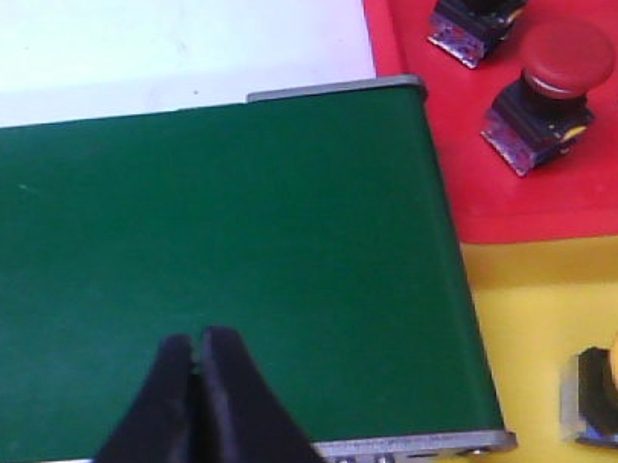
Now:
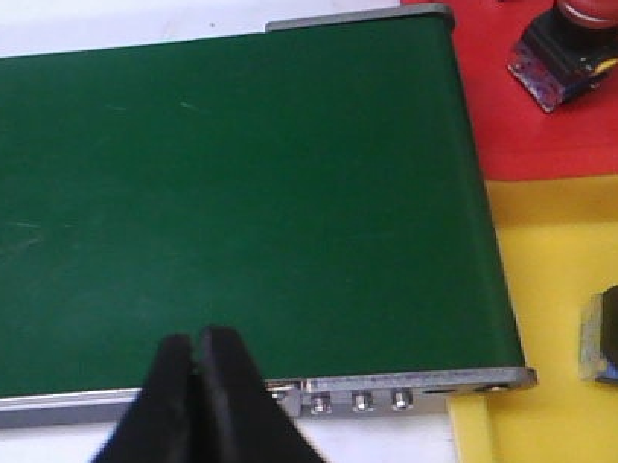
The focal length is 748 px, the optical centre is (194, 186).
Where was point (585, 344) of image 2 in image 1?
[564, 406]
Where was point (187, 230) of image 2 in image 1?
[173, 296]
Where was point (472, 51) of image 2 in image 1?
[446, 117]
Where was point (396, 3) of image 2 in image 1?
[372, 74]
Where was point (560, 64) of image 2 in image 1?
[530, 131]
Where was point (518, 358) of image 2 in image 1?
[497, 421]
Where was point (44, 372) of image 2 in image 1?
[31, 441]
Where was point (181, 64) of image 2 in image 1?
[166, 134]
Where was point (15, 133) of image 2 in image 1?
[5, 201]
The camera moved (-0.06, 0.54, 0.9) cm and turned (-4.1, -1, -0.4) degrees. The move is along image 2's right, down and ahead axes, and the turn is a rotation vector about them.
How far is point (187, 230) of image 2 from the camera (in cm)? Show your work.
Match in image 1: (173, 296)
Lens distortion: small
With the camera's turn undone = (173, 296) rotated by (4.1, 1, 0.4) degrees = (186, 242)
Shift in y = 242 - 230 = 12 px
Pixels from centre = 242 - 186 = 56 px
Depth = (focal length × move down - pixels from centre × move ahead) / shift = (748 × 0.54 - 56 × 0.9) / 12 = (403.92 - 50.4) / 12 = 353.52 / 12 = 29.5 cm
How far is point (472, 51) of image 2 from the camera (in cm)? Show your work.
Match in image 1: (446, 117)
Lens distortion: small
With the camera's turn undone = (446, 117) rotated by (4.1, 1, 0.4) degrees = (464, 64)
Shift in y = 64 - 51 = 13 px
Pixels from centre = 64 - 186 = -122 px
Depth = (focal length × move down - pixels from centre × move ahead) / shift = (748 × 0.54 - (-122) × 0.9) / 13 = (403.92 - (-109.8)) / 13 = 513.72 / 13 = 39.5 cm
